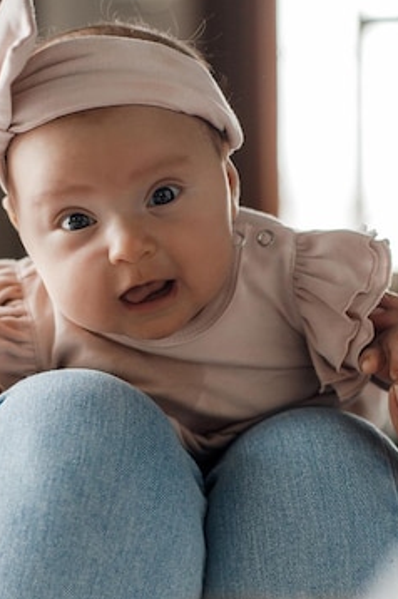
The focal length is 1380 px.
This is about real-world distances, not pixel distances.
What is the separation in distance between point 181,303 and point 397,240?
275 centimetres

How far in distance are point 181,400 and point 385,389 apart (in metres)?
0.15

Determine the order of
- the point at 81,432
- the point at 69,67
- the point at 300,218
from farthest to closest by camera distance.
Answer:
1. the point at 300,218
2. the point at 69,67
3. the point at 81,432

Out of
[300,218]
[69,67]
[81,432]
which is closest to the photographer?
[81,432]

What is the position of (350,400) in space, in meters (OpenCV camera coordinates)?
(0.12, 0.08, 1.06)

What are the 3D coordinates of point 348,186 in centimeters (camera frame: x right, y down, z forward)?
(39, -30, 364)

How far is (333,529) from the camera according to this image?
861 millimetres

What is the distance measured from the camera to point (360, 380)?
1.01m

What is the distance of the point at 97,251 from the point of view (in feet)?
3.15

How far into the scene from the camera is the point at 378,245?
40.1 inches

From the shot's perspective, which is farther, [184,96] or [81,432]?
[184,96]

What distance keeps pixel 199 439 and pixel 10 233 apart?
2.27 m

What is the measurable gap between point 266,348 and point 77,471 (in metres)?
0.27

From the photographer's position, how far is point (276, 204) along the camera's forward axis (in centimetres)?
345

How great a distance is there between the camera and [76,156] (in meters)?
0.96

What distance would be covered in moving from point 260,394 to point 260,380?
1cm

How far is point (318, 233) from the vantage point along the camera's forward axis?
1051mm

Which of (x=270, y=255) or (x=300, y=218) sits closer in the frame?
(x=270, y=255)

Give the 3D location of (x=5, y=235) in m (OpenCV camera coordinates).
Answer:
(-0.46, -0.15, 3.25)

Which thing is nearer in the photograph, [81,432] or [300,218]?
[81,432]

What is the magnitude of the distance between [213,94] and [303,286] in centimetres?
16

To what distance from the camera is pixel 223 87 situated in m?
1.11

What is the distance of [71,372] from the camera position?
89cm
